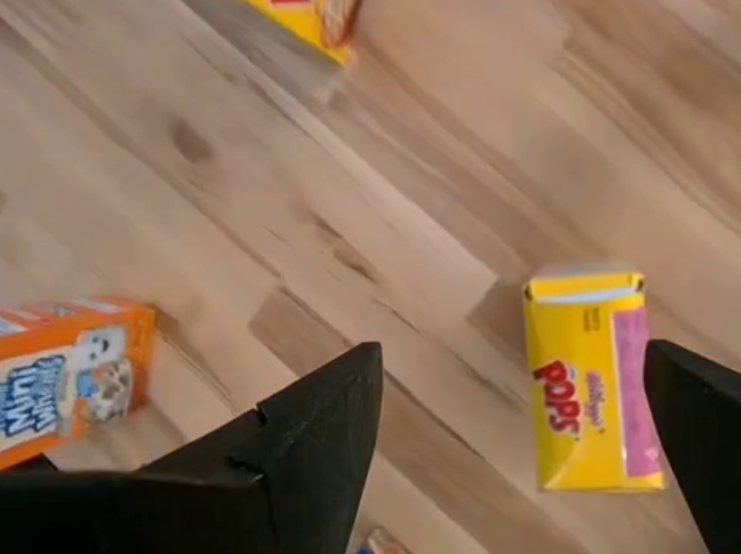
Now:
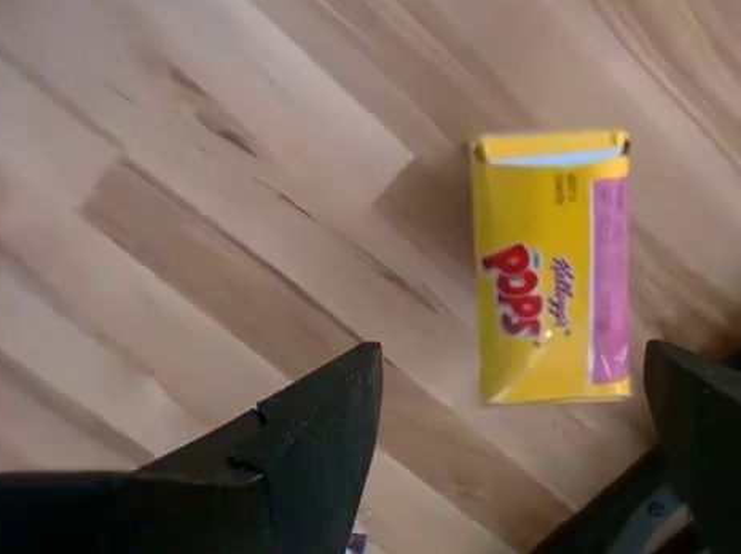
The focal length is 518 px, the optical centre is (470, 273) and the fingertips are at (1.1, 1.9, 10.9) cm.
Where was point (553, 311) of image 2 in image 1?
[588, 413]
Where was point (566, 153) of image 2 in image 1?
[592, 291]
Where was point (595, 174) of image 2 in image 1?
[614, 307]
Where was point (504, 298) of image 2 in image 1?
[550, 402]
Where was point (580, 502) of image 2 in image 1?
out of view
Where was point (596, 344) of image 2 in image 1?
[628, 442]
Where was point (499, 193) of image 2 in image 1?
[542, 323]
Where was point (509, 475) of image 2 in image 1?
out of view
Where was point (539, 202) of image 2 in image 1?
[571, 330]
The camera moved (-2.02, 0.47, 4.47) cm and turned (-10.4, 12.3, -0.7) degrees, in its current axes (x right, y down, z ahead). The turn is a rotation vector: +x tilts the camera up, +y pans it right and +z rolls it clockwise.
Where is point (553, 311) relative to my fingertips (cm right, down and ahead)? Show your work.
In image 1: (588, 413)
Lens distortion: small
Without the rotation = (588, 413) rotated by (10.4, -12.3, 0.7) degrees = (472, 314)
Parallax in x = 472 - 553 = -81 px
Pixels from centre = 472 - 470 = 2 px
Depth = (focal length · move right - pixels from centre · move ahead) / parallax = (518 · (-2.02) - 2 · 4.47) / (-81) = (-1046.36 - 8.94) / (-81) = -1055.3 / (-81) = 13.0 cm
Right of the camera = (x - centre x) · depth / focal length = (553 - 470) · 13.0 / 518 = 2.1 cm
Down from the camera = (y - centre y) · depth / focal length = (311 - 273) · 13.0 / 518 = 1.0 cm
Offset = (right, down, depth) - fingertips = (2.1, 1.0, 13.0) - (1.1, 1.9, 10.9) = (1.0, -0.9, 2.1) cm
Is that point where the fingertips would close? no
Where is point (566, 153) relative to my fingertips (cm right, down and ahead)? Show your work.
In image 1: (592, 291)
Lens distortion: small
Without the rotation = (592, 291) rotated by (10.4, -12.3, 0.7) degrees = (479, 198)
Parallax in x = 479 - 566 = -87 px
Pixels from centre = 479 - 470 = 9 px
Depth = (focal length · move right - pixels from centre · move ahead) / parallax = (518 · (-2.02) - 9 · 4.47) / (-87) = (-1046.36 - 40.23) / (-87) = -1086.59 / (-87) = 12.5 cm
Right of the camera = (x - centre x) · depth / focal length = (566 - 470) · 12.5 / 518 = 2.3 cm
Down from the camera = (y - centre y) · depth / focal length = (153 - 273) · 12.5 / 518 = -2.9 cm
Offset = (right, down, depth) - fingertips = (2.3, -2.9, 12.5) - (1.1, 1.9, 10.9) = (1.2, -4.8, 1.6) cm
Is that point where the fingertips would close? no
